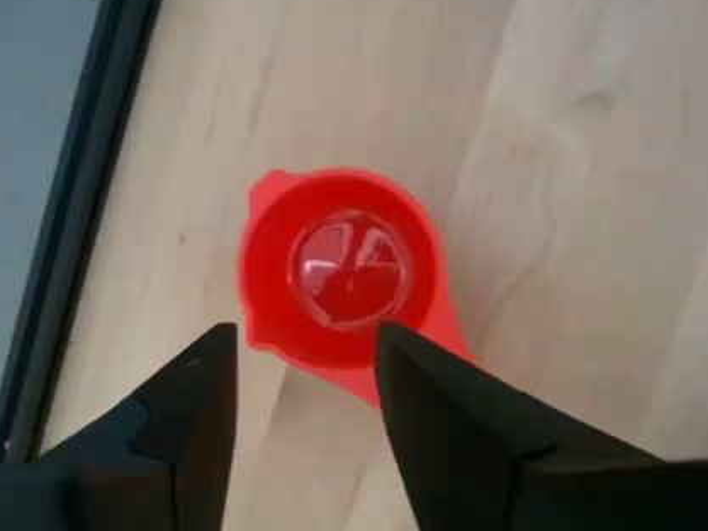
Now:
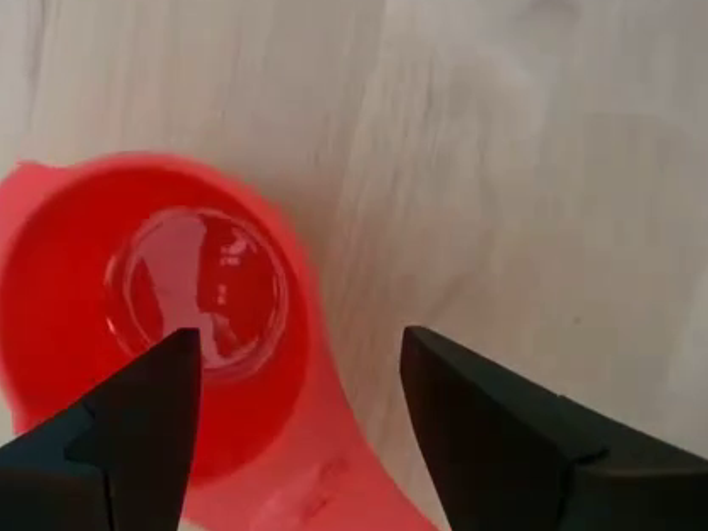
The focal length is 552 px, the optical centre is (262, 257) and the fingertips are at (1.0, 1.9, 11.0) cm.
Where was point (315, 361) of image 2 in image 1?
[436, 314]
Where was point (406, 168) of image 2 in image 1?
[495, 197]
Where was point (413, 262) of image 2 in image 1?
[494, 261]
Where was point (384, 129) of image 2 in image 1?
[481, 173]
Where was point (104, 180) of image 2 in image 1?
[321, 184]
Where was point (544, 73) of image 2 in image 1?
[588, 141]
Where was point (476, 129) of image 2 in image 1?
[542, 175]
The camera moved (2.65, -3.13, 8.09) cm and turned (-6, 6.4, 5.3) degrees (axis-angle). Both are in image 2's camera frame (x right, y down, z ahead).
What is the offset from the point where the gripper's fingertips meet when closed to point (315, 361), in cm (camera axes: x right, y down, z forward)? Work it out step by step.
Same point in image 1: (436, 314)
Lens distortion: small
Corrected for the turn = (436, 314) rotated by (6, -6.4, -5.3) degrees = (371, 242)
Parallax in y = 242 - 361 = -119 px
Pixels from centre = 242 - 257 = -15 px
Depth = (focal length * move down - pixels from centre * move ahead) / parallax = (552 * (-3.13) - (-15) * 8.09) / (-119) = (-1727.76 - (-121.35)) / (-119) = -1606.41 / (-119) = 13.5 cm
Right of the camera = (x - centre x) * depth / focal length = (315 - 262) * 13.5 / 552 = 1.3 cm
Down from the camera = (y - centre y) * depth / focal length = (361 - 257) * 13.5 / 552 = 2.5 cm
Offset = (right, down, depth) - fingertips = (1.3, 2.5, 13.5) - (1.0, 1.9, 11.0) = (0.3, 0.6, 2.5) cm
Would closing now pinch that exact spot? no
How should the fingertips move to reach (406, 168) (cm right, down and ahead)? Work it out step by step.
Same point in image 1: (495, 197)
Lens distortion: small
Corrected for the turn = (495, 197) rotated by (6, -6.4, -5.3) degrees = (420, 123)
Parallax in y = 123 - 168 = -45 px
Pixels from centre = 123 - 257 = -134 px
Depth = (focal length * move down - pixels from centre * move ahead) / parallax = (552 * (-3.13) - (-134) * 8.09) / (-45) = (-1727.76 - (-1084.06)) / (-45) = -643.7 / (-45) = 14.3 cm
Right of the camera = (x - centre x) * depth / focal length = (406 - 262) * 14.3 / 552 = 3.7 cm
Down from the camera = (y - centre y) * depth / focal length = (168 - 257) * 14.3 / 552 = -2.3 cm
Offset = (right, down, depth) - fingertips = (3.7, -2.3, 14.3) - (1.0, 1.9, 11.0) = (2.7, -4.2, 3.3) cm
Would closing now pinch that exact spot? no
